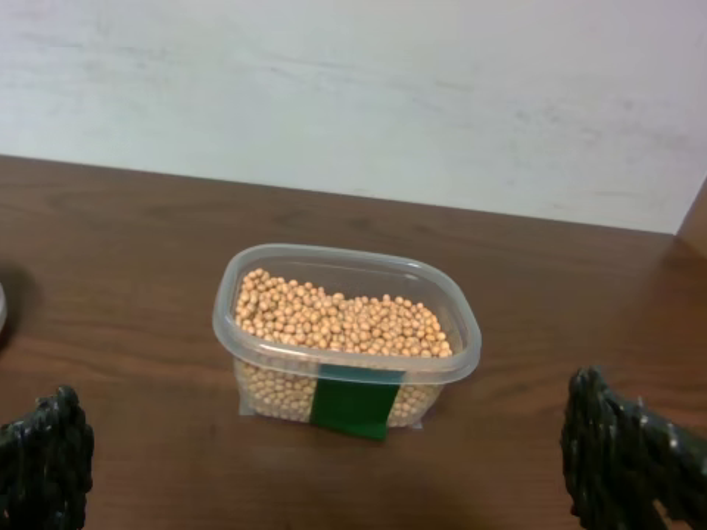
does the surface at <614, 467> exceed 4 centimeters in distance from the camera
yes
does the surface at <505, 246> exceed 100 centimeters in distance from the camera
no
does the surface at <603, 412> exceed 20 centimeters in distance from the camera
no
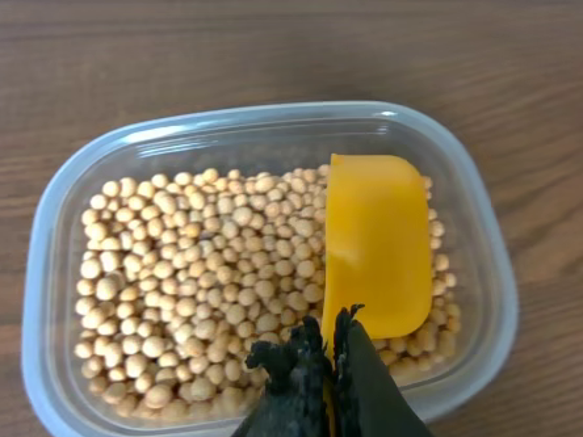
does the surface at <292, 232> exceed 30 centimeters in distance from the camera
no
does the surface at <146, 78> exceed 10 centimeters in distance from the camera
yes
does the surface at <293, 312> exceed 10 centimeters in distance from the camera
yes
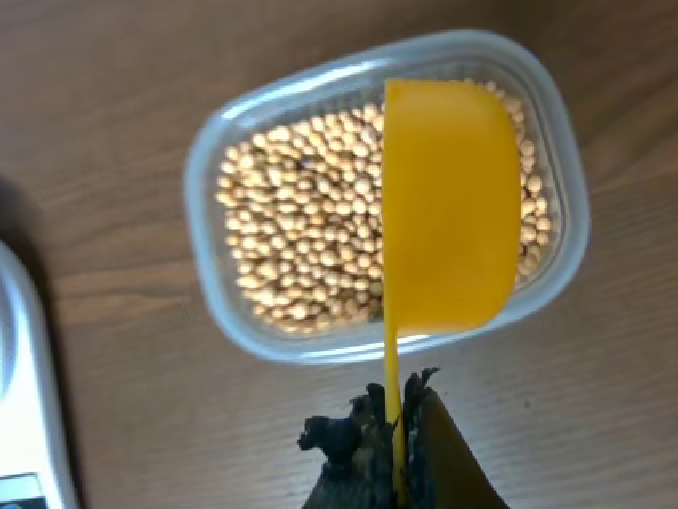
does the surface at <152, 96> exceed 40 centimeters in distance from the camera
no
does the surface at <384, 66> exceed 30 centimeters in distance from the camera
no
does the surface at <29, 212> exceed 50 centimeters in distance from the camera
no
